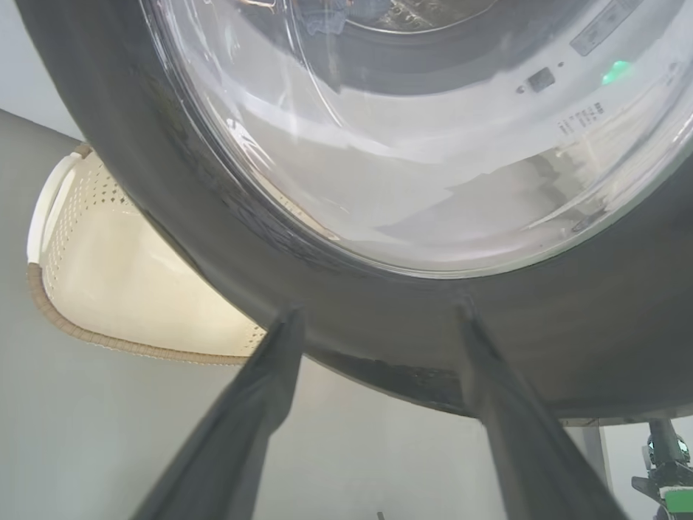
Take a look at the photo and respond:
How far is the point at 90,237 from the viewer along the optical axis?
0.462 meters

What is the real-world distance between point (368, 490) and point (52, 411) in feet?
1.524

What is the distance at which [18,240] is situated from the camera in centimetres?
44.4

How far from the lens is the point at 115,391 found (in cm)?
45.4

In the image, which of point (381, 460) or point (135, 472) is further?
point (381, 460)

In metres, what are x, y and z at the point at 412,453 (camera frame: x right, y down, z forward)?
(0.129, 0.374, 0.691)

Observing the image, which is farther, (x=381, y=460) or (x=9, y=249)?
(x=381, y=460)

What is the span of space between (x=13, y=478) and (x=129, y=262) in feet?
0.832

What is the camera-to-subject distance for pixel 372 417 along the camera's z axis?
0.662 metres

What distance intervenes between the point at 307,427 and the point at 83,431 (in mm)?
290

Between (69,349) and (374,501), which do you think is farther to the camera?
(374,501)

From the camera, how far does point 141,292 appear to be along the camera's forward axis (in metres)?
0.510

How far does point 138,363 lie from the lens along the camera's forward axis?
1.565 feet

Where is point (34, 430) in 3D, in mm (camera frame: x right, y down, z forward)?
(-324, 178, 400)

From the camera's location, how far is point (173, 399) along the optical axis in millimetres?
487

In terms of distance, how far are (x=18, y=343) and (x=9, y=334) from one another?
13mm

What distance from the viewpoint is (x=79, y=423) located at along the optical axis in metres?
0.424

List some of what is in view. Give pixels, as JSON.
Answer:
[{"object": "washing machine door", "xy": [654, 287]}]
